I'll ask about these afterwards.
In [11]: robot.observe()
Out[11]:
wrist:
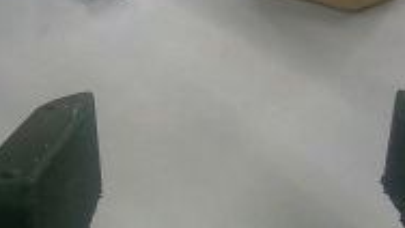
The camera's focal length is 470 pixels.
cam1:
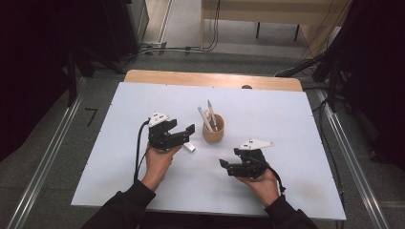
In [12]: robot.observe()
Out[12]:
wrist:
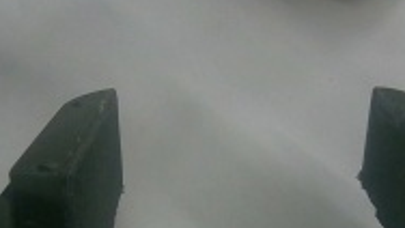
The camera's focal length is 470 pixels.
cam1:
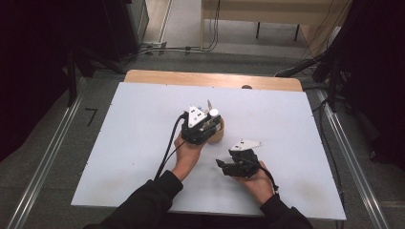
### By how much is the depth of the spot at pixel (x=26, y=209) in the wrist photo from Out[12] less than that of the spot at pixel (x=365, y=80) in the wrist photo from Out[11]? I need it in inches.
3.4

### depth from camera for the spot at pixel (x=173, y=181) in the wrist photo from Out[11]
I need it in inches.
6.0

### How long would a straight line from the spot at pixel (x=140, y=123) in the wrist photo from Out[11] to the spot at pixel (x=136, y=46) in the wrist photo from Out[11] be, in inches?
1.4

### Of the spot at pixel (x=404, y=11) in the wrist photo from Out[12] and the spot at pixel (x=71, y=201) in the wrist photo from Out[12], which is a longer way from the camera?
spot at pixel (x=404, y=11) in the wrist photo from Out[12]

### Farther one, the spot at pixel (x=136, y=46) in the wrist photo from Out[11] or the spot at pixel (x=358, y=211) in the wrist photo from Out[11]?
spot at pixel (x=136, y=46) in the wrist photo from Out[11]

